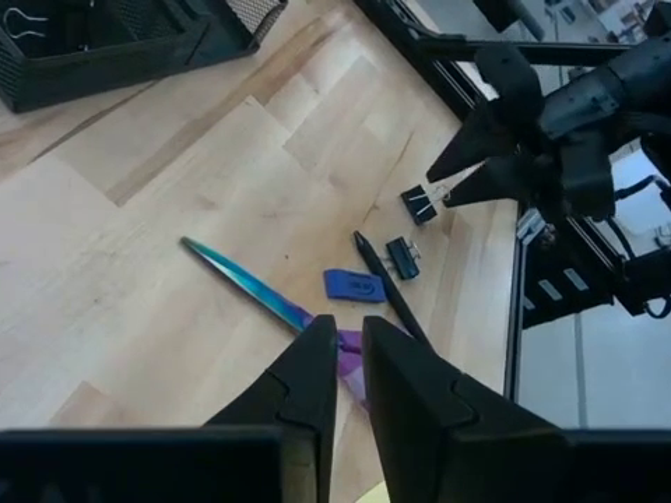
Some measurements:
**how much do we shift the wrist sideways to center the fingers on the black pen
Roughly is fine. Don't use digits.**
Four centimetres right

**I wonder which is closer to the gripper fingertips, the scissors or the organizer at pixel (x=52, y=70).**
The scissors

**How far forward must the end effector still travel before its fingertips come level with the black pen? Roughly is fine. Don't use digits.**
Twenty-three centimetres

